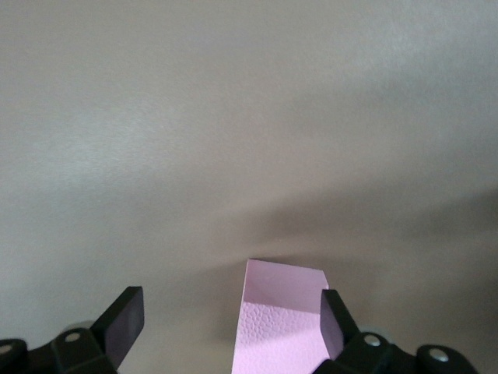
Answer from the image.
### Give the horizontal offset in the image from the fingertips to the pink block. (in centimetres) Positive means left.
-2.7

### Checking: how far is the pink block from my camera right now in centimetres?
18.2

